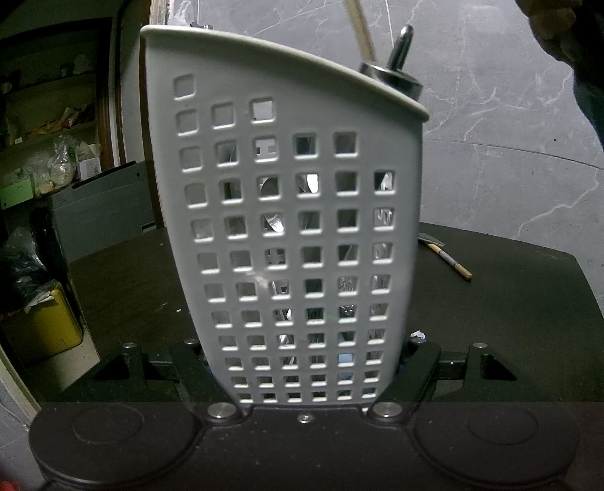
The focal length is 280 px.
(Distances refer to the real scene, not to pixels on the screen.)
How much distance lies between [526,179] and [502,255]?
0.138 meters

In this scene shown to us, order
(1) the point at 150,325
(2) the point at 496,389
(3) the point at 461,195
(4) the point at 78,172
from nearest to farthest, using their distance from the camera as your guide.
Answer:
(2) the point at 496,389 → (1) the point at 150,325 → (3) the point at 461,195 → (4) the point at 78,172

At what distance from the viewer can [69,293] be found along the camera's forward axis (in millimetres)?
1216

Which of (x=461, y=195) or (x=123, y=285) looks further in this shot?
(x=461, y=195)

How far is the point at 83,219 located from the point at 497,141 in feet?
4.133

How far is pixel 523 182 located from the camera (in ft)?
1.080

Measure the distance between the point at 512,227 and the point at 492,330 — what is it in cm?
28.0

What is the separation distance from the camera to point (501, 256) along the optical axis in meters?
0.313

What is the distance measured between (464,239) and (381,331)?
369mm

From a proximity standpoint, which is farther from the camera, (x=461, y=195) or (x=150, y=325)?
(x=461, y=195)

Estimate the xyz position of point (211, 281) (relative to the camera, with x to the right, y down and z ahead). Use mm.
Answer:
(-26, 6, 75)

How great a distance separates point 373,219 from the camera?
0.069 metres

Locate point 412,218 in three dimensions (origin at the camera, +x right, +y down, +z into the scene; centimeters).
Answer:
(2.7, -1.1, 6.9)

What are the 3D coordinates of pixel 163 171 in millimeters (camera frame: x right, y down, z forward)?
(-36, -22, 62)

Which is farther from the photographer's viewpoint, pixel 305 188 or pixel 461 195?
pixel 461 195

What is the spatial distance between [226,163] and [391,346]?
0.071 m

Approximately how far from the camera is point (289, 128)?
60 millimetres

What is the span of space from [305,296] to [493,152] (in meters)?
0.433

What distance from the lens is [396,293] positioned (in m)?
0.077

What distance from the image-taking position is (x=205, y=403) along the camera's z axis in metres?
0.060

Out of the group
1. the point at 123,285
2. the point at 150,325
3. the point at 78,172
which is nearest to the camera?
the point at 150,325

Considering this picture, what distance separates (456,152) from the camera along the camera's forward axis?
1.267ft

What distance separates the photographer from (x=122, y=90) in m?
1.224
